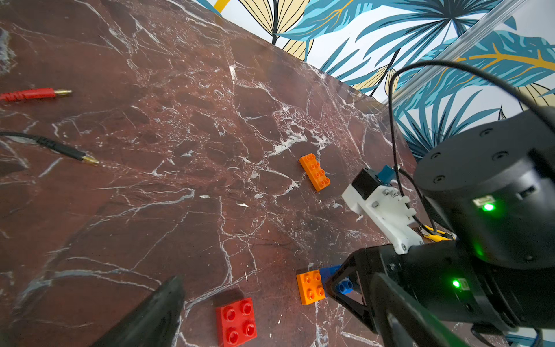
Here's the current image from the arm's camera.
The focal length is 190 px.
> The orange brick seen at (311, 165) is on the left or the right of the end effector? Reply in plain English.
To center on the orange brick seen at (311, 165), the arm must translate right.
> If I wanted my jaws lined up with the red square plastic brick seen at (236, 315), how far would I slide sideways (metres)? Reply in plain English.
Compared with the fingertips, the red square plastic brick seen at (236, 315) sits off to the side by 0.038 metres to the left.
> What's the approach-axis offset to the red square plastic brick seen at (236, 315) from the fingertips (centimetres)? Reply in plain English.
Looking down the gripper's axis, the fingertips are behind the red square plastic brick seen at (236, 315) by 4.3 centimetres.
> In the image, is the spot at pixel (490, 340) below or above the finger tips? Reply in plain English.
The spot at pixel (490, 340) appears below the finger tips in the image.
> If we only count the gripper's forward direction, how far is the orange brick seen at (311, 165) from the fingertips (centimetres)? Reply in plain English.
The approach depth from the fingertips to the orange brick seen at (311, 165) is about 25.1 centimetres.
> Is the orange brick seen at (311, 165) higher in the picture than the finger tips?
Yes.
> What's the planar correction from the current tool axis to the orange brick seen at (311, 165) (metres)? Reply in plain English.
The in-plane displacement from the gripper axis to the orange brick seen at (311, 165) amounts to 0.062 metres to the right and 0.057 metres down.
